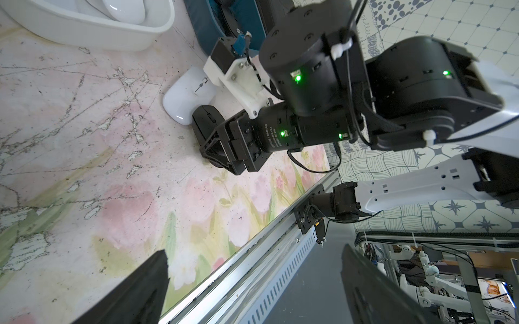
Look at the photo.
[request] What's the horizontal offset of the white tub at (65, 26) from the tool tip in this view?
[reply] 0.18 metres to the left
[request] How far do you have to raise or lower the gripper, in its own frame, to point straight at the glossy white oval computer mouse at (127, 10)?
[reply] 0.14 metres up
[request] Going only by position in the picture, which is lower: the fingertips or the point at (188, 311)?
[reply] the point at (188, 311)
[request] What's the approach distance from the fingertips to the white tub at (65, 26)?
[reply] 0.15 metres
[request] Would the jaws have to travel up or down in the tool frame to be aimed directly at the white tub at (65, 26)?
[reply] up
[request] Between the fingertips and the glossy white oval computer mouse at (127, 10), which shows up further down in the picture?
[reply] the fingertips
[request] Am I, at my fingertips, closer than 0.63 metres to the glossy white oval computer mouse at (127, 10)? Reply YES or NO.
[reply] YES
